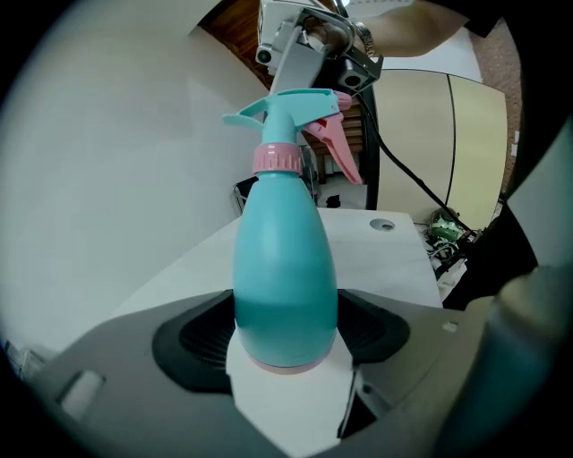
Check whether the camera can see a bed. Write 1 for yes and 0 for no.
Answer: 0
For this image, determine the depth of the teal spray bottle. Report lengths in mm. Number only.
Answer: 57
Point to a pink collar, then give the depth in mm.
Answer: x=278, y=160, 63 millimetres
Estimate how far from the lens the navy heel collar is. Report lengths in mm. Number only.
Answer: No navy heel collar in this image
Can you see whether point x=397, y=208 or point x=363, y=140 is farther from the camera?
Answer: point x=363, y=140
